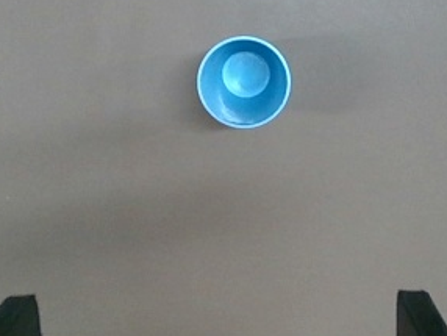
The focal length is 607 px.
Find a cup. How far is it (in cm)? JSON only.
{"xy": [244, 83], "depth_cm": 61.3}
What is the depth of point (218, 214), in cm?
62.9
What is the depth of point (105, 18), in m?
0.61
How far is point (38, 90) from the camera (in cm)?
62.0
